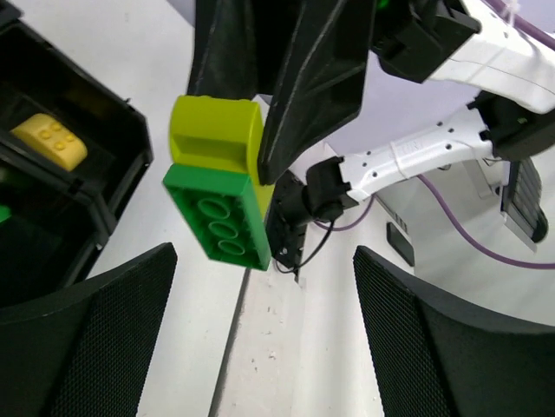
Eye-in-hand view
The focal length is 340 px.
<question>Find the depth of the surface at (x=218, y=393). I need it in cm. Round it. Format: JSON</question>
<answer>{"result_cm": 40}</answer>
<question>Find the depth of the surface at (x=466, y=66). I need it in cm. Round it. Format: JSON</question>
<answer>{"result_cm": 30}</answer>
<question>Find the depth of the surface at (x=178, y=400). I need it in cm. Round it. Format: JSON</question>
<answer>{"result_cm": 36}</answer>
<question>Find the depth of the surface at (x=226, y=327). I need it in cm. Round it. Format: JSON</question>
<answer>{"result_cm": 44}</answer>
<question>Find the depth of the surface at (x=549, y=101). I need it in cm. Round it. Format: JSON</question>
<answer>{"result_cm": 35}</answer>
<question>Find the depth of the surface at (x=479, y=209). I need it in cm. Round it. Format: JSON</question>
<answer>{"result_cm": 106}</answer>
